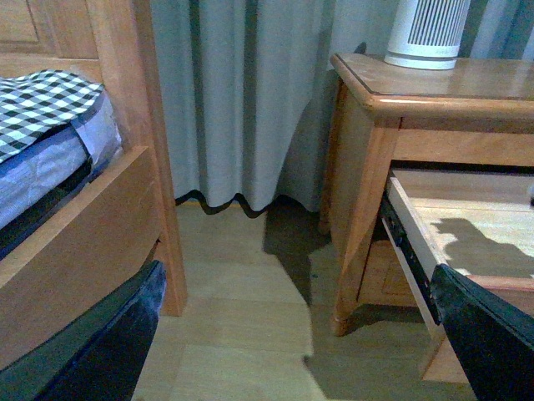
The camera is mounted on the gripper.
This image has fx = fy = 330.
In a straight line, how far is the nightstand near (x=368, y=168) from the fingertips?
A: 782 mm
B: 402 mm
Answer:
B
